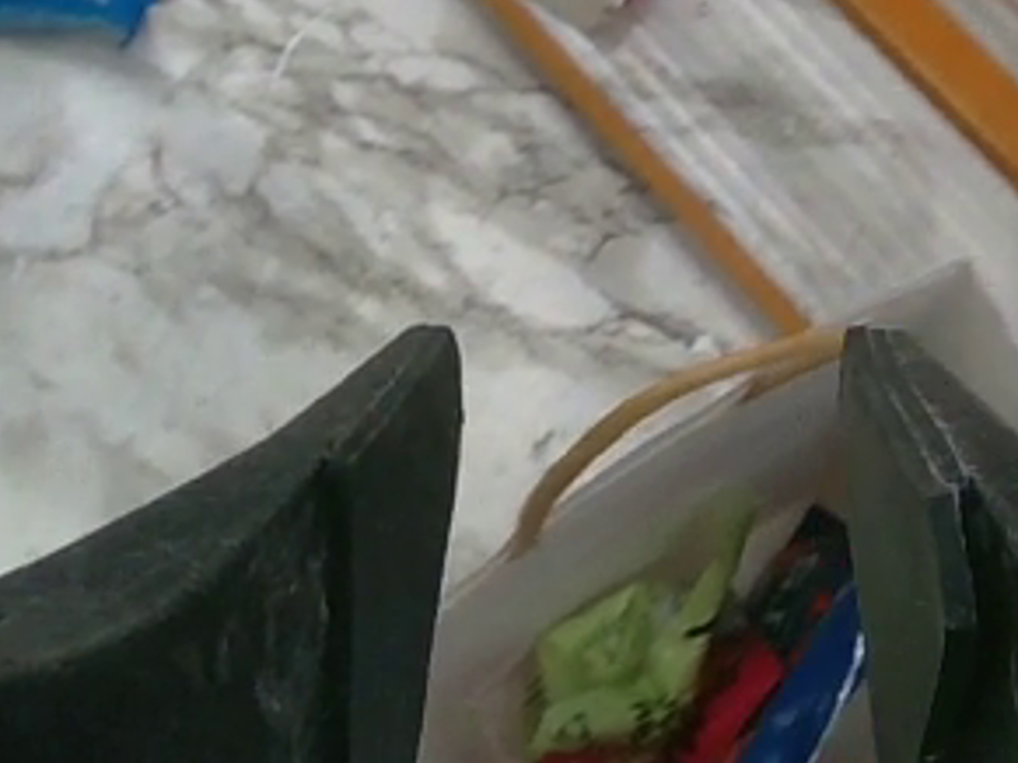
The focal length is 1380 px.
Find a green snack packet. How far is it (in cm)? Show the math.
Location: (617, 663)
Edge pixels: (613, 593), (692, 695)
Size in pixels = sqrt((692 - 613)**2 + (695 - 593)**2) = 129 px
Real size ~ 3.6 cm
Distance from the camera = focal length * real size / size in pixels = 1380 * 3.6 / 129 = 38.5 cm
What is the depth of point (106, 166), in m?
0.501
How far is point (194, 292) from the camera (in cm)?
48.5
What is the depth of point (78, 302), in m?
0.482
